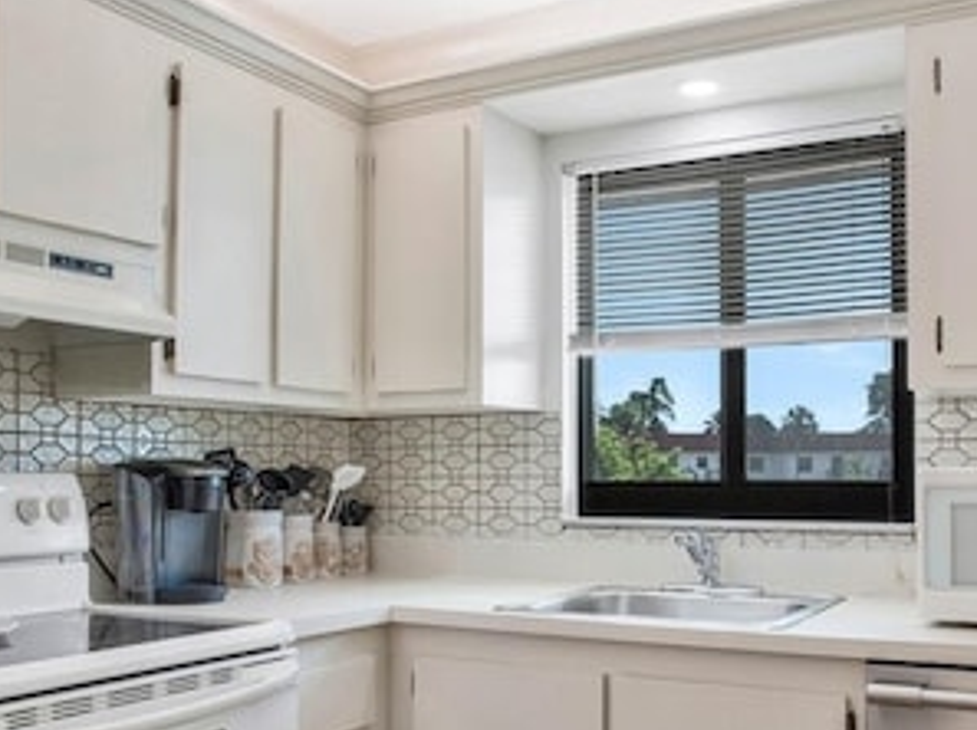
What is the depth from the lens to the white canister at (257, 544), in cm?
263.3
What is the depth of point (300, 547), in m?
2.824
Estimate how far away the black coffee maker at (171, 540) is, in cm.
229.1
